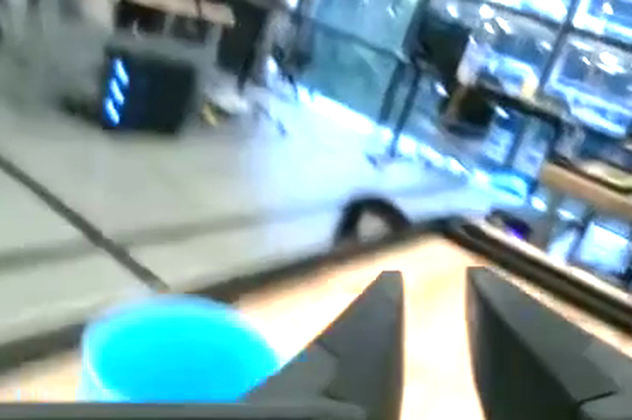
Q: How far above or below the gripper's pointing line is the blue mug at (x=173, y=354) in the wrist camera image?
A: 118 millimeters down.
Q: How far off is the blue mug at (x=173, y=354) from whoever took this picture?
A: 285 millimeters.
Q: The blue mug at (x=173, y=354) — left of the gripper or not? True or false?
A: True.
